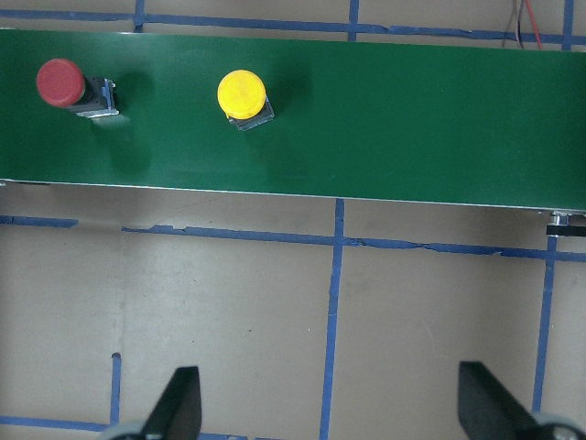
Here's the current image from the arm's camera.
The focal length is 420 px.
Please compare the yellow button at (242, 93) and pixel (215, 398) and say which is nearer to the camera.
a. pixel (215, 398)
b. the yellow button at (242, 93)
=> b
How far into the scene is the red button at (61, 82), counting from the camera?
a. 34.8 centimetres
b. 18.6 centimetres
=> a
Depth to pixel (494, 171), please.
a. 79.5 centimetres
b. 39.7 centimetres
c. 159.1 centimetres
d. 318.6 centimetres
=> b
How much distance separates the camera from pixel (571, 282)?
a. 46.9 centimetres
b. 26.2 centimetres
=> a
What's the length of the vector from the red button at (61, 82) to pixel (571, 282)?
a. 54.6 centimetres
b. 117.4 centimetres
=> a
